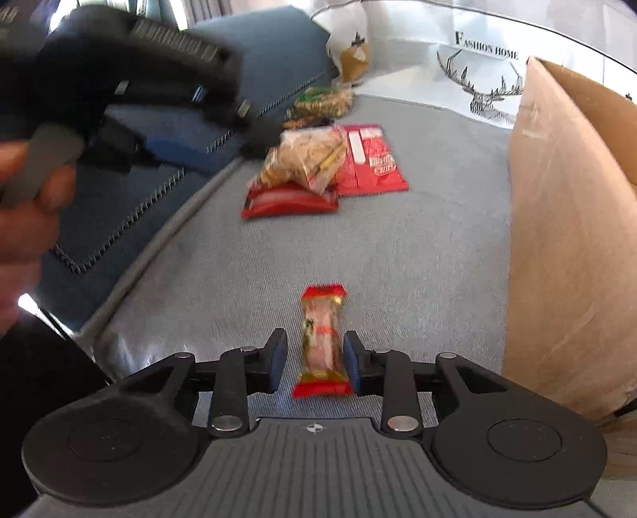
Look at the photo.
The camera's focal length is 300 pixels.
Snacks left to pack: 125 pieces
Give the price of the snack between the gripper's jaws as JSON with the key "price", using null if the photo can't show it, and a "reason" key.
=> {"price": null, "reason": "The photo does not show what the snack cost."}
Distance of pixel (286, 32) relative to pixel (453, 296)? Report lengths in mm.
=> 403 millimeters.
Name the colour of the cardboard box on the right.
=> The cardboard box is brown.
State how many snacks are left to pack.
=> There are 125 pieces left to pack.
Give me the depth of the small red-ended snack bar seen at (323, 342). Report lengths in mm.
=> 137 millimeters.
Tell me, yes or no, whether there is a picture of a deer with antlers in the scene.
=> Yes, a deer with antlers is printed on the white material at the back.
Please tell me the depth of the open cardboard box seen at (565, 255) as seen from the camera. Report lengths in mm.
=> 99 millimeters.
In this picture, how far from the camera is pixel (222, 220)? Report lengths in mm.
=> 260 millimeters.
